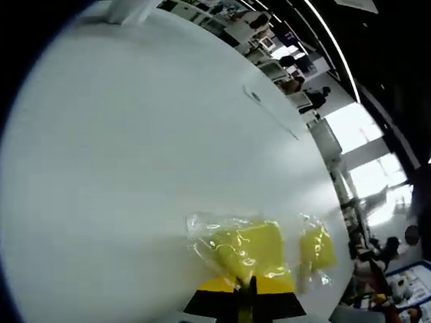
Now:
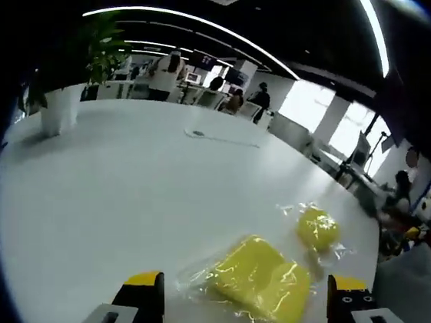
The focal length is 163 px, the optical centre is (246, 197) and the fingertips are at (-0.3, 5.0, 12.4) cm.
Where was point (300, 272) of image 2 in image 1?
[289, 279]
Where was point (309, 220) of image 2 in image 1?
[317, 238]
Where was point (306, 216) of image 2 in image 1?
[315, 232]
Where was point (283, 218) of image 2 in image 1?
[297, 222]
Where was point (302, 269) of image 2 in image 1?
[291, 277]
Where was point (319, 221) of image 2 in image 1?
[323, 243]
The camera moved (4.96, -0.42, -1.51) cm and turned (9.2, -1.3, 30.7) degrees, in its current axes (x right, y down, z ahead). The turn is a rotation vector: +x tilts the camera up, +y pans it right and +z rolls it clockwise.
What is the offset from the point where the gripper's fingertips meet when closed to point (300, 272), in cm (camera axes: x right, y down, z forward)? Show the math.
In image 1: (289, 279)
Lens distortion: too large to triangulate
Depth ≈ 14.8 cm
Right of the camera ≈ 5.6 cm
Down from the camera ≈ 7.7 cm
From the fingertips = (right, down, depth) - fingertips = (5.6, 7.7, 14.8) - (-0.3, 5.0, 12.4) = (5.9, 2.7, 2.4) cm
Between the fingers? no
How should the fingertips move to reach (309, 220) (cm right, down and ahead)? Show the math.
In image 1: (317, 238)
Lens distortion: too large to triangulate
Depth ≈ 25.4 cm
Right of the camera ≈ 10.5 cm
Down from the camera ≈ 3.9 cm
From the fingertips = (right, down, depth) - fingertips = (10.5, 3.9, 25.4) - (-0.3, 5.0, 12.4) = (10.8, -1.1, 13.0) cm
Between the fingers? no
